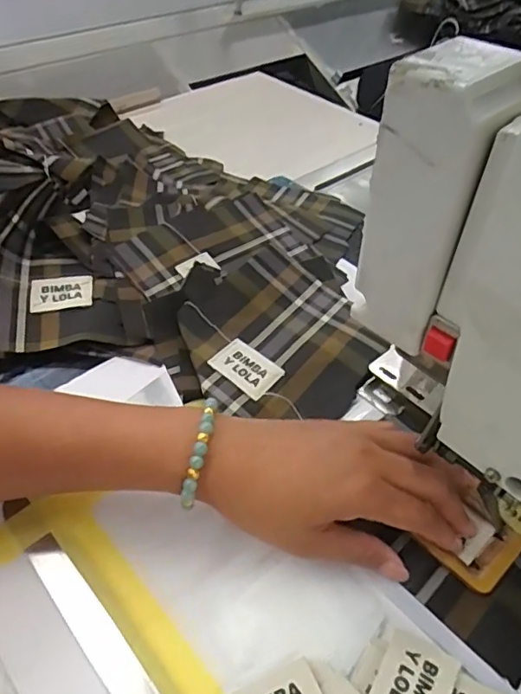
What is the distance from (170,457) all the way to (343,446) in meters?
0.096

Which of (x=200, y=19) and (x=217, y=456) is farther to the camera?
(x=200, y=19)

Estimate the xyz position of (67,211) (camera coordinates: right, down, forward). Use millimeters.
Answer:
(-178, -124, 501)

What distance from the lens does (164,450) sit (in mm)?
292

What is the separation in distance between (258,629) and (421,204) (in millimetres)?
230

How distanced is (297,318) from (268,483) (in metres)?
0.186

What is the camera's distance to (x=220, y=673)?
276 mm

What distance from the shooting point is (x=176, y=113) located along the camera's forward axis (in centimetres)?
87.0

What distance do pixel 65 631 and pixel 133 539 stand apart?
5.9 cm

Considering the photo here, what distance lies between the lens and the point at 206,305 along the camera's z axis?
44.0cm

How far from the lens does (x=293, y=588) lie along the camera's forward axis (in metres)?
0.308

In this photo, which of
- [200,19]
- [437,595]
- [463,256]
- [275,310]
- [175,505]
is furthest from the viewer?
[200,19]

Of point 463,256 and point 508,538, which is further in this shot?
point 508,538

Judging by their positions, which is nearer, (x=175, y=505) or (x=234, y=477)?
(x=234, y=477)

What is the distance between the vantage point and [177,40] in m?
1.452

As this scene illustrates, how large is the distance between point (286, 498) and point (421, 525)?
3.05 inches

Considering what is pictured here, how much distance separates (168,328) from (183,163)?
1.059 ft

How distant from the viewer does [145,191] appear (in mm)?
590

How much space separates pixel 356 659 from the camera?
28.0 centimetres

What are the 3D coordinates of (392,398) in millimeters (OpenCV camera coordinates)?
(99, 39, 410)

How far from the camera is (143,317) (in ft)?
1.430

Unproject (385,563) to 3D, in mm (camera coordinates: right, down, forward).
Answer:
(70, 122, 307)

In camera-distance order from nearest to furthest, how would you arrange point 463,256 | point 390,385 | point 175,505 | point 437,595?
point 463,256 → point 437,595 → point 175,505 → point 390,385
